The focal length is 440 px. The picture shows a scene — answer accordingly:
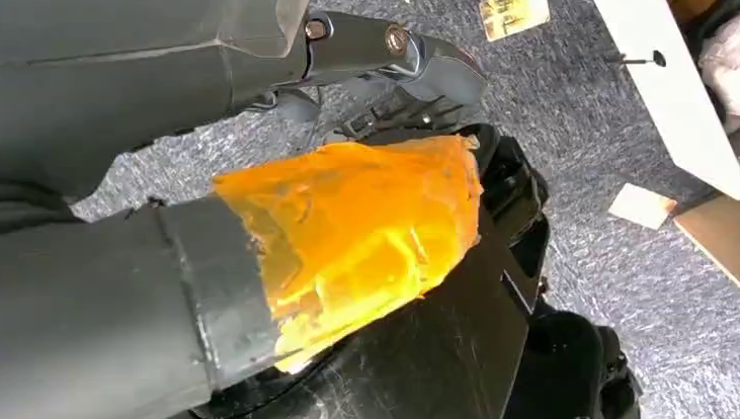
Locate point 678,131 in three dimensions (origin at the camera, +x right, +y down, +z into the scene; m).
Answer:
(0.425, -0.108, 0.601)

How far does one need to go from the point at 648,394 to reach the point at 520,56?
718mm

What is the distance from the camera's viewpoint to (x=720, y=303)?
30.70 inches

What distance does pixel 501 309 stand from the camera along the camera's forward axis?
0.742 ft

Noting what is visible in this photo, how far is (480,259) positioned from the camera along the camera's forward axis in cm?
22.3

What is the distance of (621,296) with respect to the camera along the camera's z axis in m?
0.797

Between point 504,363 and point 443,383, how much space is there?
0.161 feet

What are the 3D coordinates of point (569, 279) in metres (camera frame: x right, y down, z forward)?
(0.360, 0.127, 0.797)

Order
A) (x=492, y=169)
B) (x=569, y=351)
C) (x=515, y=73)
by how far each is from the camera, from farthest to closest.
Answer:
1. (x=515, y=73)
2. (x=569, y=351)
3. (x=492, y=169)

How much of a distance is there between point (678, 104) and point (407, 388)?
0.575m

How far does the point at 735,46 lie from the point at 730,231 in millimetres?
268

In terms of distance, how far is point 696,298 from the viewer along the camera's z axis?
781mm

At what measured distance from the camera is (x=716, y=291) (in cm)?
77.2

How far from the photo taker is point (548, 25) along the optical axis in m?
0.630

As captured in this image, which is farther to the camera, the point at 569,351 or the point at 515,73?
the point at 515,73

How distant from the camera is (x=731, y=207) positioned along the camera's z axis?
0.660 metres

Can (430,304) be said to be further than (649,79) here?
No

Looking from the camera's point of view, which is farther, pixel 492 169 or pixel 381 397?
pixel 492 169

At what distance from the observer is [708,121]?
20.23 inches

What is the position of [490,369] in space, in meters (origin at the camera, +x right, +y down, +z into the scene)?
(0.056, 0.075, 0.206)

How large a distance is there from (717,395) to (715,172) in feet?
1.808

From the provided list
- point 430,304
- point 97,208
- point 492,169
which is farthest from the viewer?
point 97,208

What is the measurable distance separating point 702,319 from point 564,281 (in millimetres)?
258
